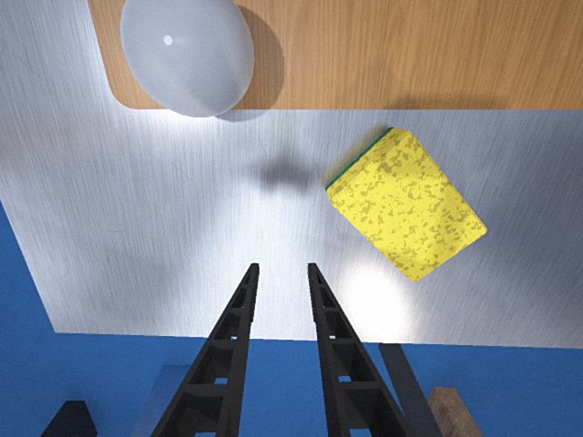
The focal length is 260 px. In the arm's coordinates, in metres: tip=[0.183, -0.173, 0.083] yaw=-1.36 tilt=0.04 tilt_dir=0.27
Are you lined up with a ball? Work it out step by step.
Ball: at (189, 53)
Where the gripper would land: (283, 220)
Error right in the image ~ -0.042 m
Error up in the image ~ 0.114 m
Image right, in the arm's axes = (cos(yaw), sin(yaw)) = (cos(-1.36), sin(-1.36)) = (0.209, -0.978)
Image up, in the arm's axes = (-sin(yaw), cos(yaw)) = (0.978, 0.209)
Move = error right * image right + error up * image up = -0.042 * (0.209, -0.978) + 0.114 * (0.978, 0.209) = (0.103, 0.065) m
New position = tip + move = (0.183, -0.173) + (0.103, 0.065) = (0.286, -0.108) m
Length of the move = sqrt(0.103**2 + 0.065**2) = 0.122 m
Lined up (within 0.02 m)? 0.122 >= 0.02, so no
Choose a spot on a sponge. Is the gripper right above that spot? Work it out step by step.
Sponge: at (404, 205)
Where the gripper would land: (283, 220)
Error right in the image ~ 0.089 m
Error up in the image ~ 0.027 m
Image right, in the arm's axes = (cos(yaw), sin(yaw)) = (cos(-1.36), sin(-1.36)) = (0.209, -0.978)
Image up, in the arm's axes = (-sin(yaw), cos(yaw)) = (0.978, 0.209)
Move = error right * image right + error up * image up = 0.089 * (0.209, -0.978) + 0.027 * (0.978, 0.209) = (0.045, -0.081) m
New position = tip + move = (0.183, -0.173) + (0.045, -0.081) = (0.228, -0.254) m
Length of the move = sqrt(0.045**2 + (-0.081)**2) = 0.093 m
Lined up (within 0.02 m)? 0.093 >= 0.02, so no
